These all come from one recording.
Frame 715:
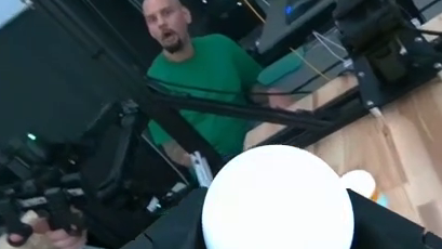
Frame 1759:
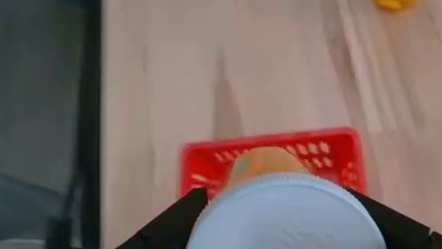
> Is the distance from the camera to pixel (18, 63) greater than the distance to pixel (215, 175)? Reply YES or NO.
YES
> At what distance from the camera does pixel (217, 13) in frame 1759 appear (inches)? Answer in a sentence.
The distance from the camera to pixel (217, 13) in frame 1759 is 12.8 inches.
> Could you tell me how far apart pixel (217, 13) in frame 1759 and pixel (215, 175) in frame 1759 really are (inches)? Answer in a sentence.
The actual distance between pixel (217, 13) in frame 1759 and pixel (215, 175) in frame 1759 is close to 6.1 inches.
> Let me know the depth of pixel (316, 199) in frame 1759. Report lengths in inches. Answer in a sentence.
Measured from the camera, pixel (316, 199) in frame 1759 is 2.7 inches away.
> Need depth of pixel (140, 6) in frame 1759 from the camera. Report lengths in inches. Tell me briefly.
The depth of pixel (140, 6) in frame 1759 is 14.3 inches.
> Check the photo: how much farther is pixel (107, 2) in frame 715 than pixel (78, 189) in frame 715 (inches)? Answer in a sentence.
Along the optical axis, pixel (107, 2) in frame 715 is offset behind pixel (78, 189) in frame 715 by 82.8 inches.
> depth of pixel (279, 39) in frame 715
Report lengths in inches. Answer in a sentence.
Seen from the camera, pixel (279, 39) in frame 715 lies at a depth of 41.0 inches.
